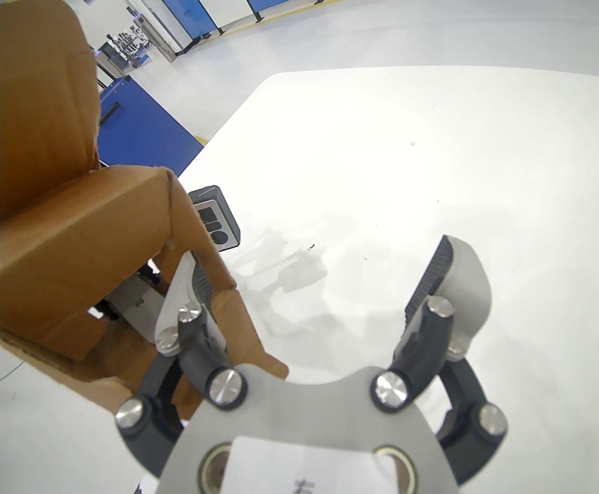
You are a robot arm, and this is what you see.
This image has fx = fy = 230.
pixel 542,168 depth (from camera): 9.4 in.
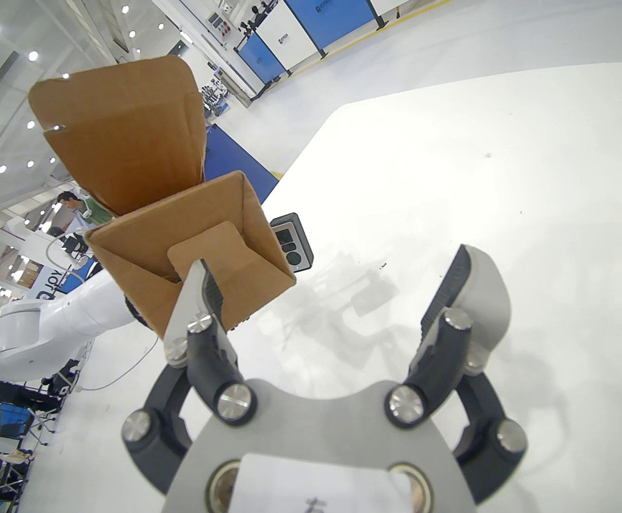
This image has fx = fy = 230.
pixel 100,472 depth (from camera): 70.0 in.
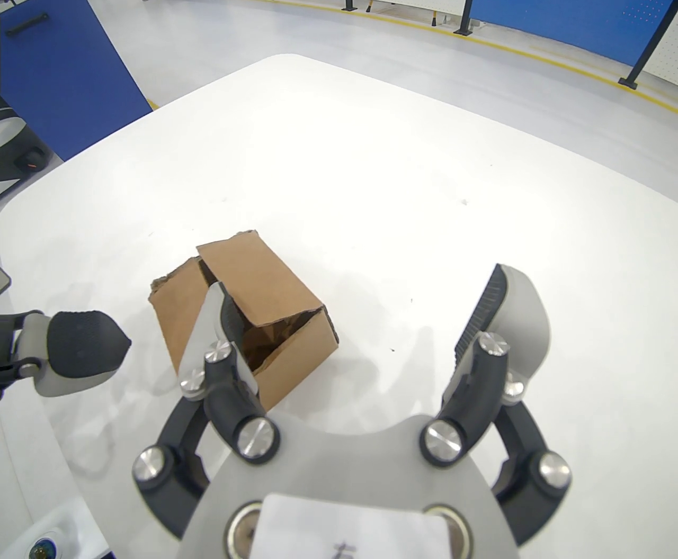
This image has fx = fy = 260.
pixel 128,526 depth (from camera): 5.8 in.
